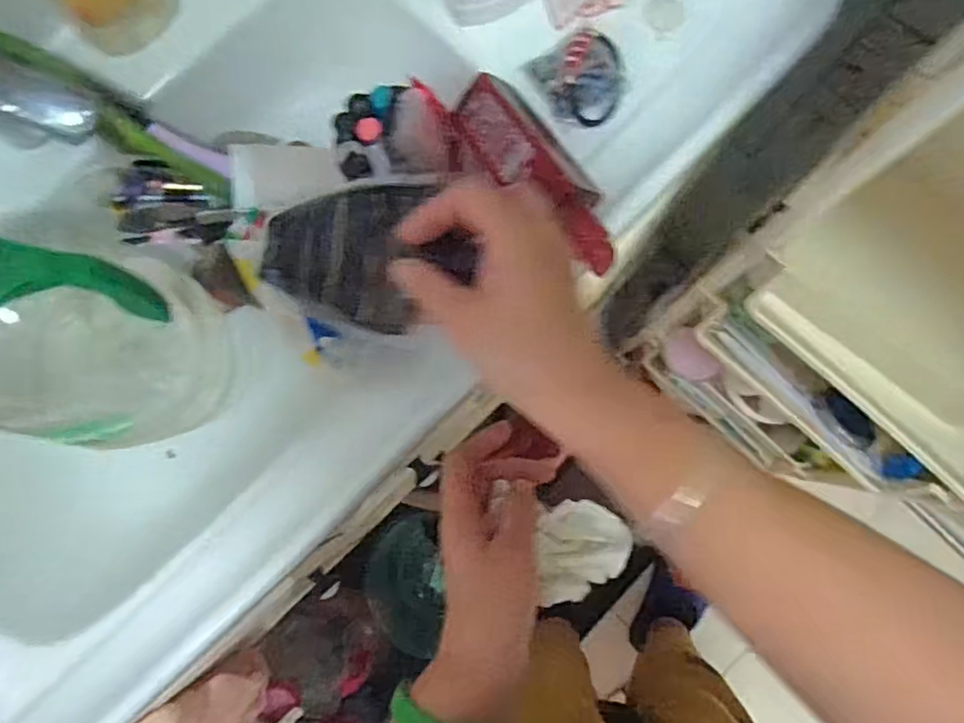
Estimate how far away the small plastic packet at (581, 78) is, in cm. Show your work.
Opposite edges: (554, 46), (605, 123)
Actual size: about 7.0 cm
Apparent size = sqrt((605 - 554)^2 + (123 - 46)^2) = 92 px
Focal length: about 640 px
Depth = focal length * actual size / apparent size = 640 * 7.0 / 92 = 48.7 cm
